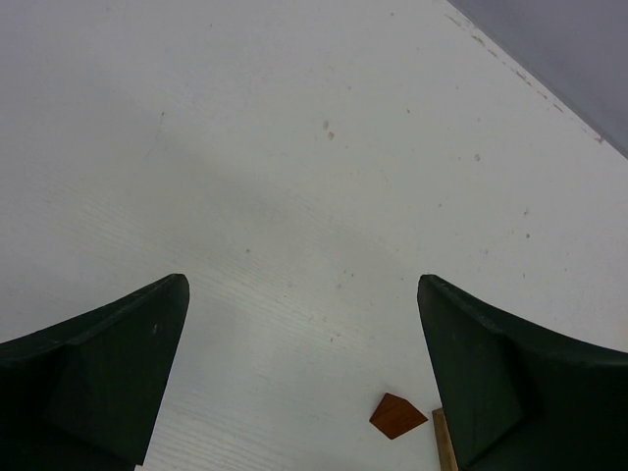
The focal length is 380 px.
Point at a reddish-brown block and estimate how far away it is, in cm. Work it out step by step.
Pixel: (395, 417)
Edges: (380, 403), (409, 429)
Span in pixels = sqrt((409 - 380)^2 + (429 - 403)^2) = 39 px
True span: about 3.3 cm
Depth = focal length * true span / span in pixels = 380 * 3.3 / 39 = 32.2 cm
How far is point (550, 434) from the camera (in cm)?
6.8
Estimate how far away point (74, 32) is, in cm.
28.1
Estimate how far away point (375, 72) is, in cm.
38.7
